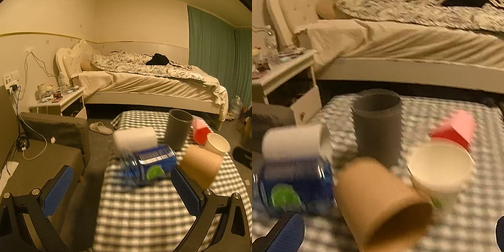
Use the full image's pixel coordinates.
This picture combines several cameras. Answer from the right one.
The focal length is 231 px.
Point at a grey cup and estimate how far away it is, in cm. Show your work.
Location: (377, 124)
Edge pixels: (353, 128), (401, 128)
Apparent size = 401 - 353 = 48 px
Physical size ≈ 6.5 cm
Depth = focal length × physical size / apparent size = 231 × 6.5 / 48 = 31.3 cm
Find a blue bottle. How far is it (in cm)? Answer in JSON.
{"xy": [291, 185], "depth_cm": 24.7}
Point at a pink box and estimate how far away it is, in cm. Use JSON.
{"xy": [456, 128], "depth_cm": 32.2}
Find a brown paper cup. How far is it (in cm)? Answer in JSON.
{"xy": [387, 210], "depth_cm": 18.9}
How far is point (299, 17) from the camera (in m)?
1.261
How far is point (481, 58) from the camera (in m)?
1.117
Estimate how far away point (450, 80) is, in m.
1.201
